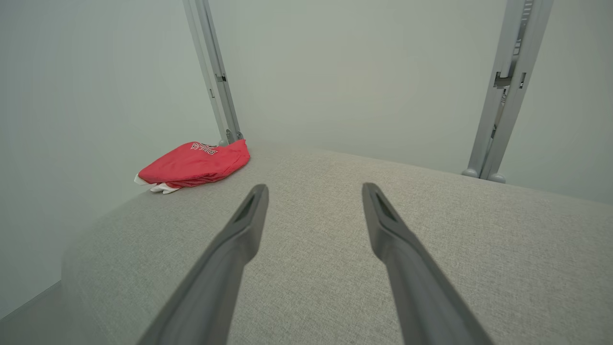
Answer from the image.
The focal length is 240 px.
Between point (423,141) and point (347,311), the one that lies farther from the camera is point (423,141).
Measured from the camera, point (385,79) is 69.0 cm away.
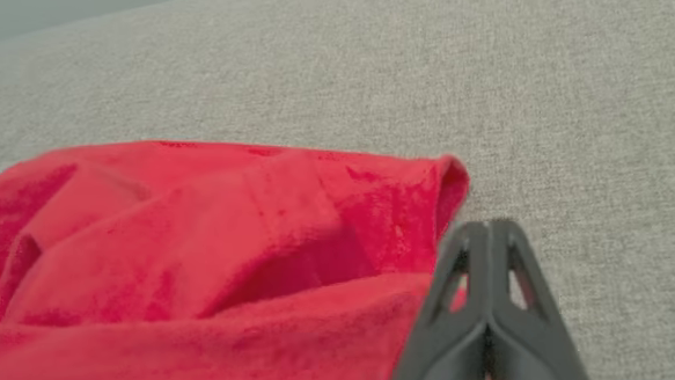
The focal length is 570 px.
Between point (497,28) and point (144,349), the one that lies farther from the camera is point (497,28).
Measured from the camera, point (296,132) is 23.6 cm away.
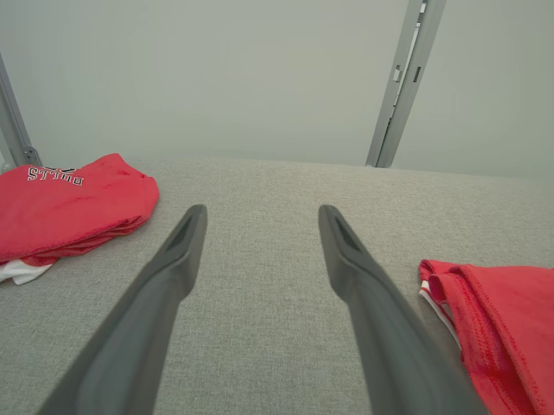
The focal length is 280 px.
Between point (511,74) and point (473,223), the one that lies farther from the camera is point (511,74).
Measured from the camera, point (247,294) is 24.2 cm away.
